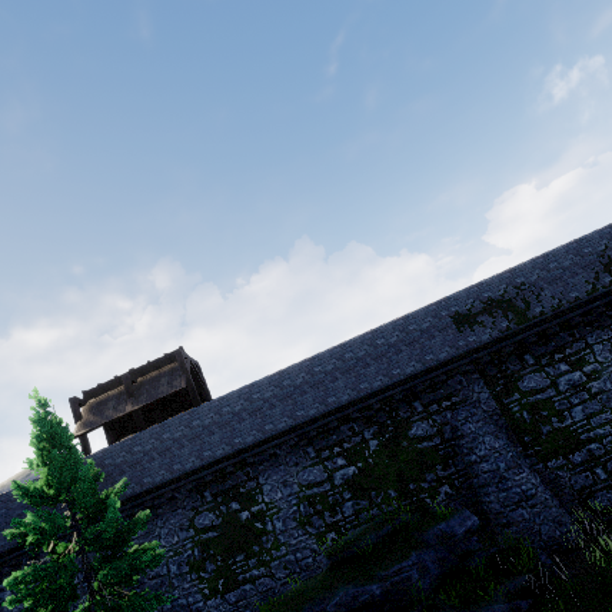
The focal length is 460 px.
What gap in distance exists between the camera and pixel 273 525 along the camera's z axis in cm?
1871

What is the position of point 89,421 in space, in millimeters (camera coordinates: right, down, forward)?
(-10705, 5742, 21012)

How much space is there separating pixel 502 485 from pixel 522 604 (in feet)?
18.5

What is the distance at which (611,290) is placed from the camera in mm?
20595

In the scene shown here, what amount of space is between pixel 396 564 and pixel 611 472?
418 inches

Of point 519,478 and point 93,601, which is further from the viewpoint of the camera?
point 519,478

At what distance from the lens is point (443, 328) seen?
20605 mm

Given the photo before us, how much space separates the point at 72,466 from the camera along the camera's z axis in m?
12.2

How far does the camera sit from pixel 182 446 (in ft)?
64.5

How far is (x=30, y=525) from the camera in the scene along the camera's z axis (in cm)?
1106

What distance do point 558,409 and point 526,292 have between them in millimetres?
5012

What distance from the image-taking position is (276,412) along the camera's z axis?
19.9 metres

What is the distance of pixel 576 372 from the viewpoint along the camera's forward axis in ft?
65.7

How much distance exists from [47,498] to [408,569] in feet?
35.2

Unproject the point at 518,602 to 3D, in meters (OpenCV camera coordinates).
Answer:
(5.55, 7.92, 12.15)

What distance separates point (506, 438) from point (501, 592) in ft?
24.8

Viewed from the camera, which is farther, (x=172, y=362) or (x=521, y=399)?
(x=172, y=362)

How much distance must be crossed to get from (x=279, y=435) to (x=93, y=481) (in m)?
8.88

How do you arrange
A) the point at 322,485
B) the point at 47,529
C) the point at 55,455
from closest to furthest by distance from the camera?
1. the point at 47,529
2. the point at 55,455
3. the point at 322,485

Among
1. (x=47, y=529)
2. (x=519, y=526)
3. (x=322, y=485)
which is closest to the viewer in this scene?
(x=47, y=529)

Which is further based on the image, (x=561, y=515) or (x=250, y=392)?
(x=250, y=392)

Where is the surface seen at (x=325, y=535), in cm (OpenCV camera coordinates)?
(74, 965, 1846)

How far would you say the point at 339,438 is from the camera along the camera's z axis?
19.6 metres
